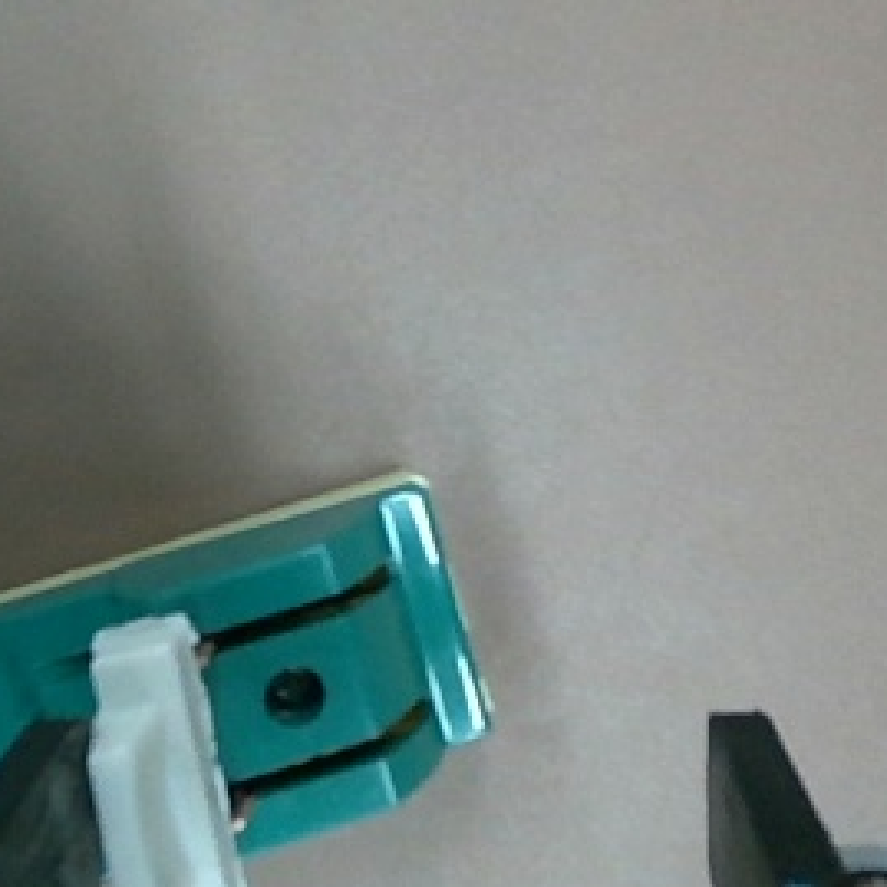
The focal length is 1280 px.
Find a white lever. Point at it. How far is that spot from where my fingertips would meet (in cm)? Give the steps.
Where the fingertips would meet: at (405, 786), depth ≈ 16.4 cm
White lever: at (159, 829), depth ≈ 14.4 cm
Ahead = object depth − fingertip depth = 14.4 − 16.4 = -2.0 cm
Right of the fingertips ≈ -2.6 cm
Down from the fingertips ≈ -0.2 cm
Total distance = √(ahead² + right² + down²) = √((-2.0)² + (-2.6)² + (-0.2)²) = 3.3 cm
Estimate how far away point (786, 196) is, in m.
0.255
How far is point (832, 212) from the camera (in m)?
0.256
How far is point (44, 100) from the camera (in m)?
0.232
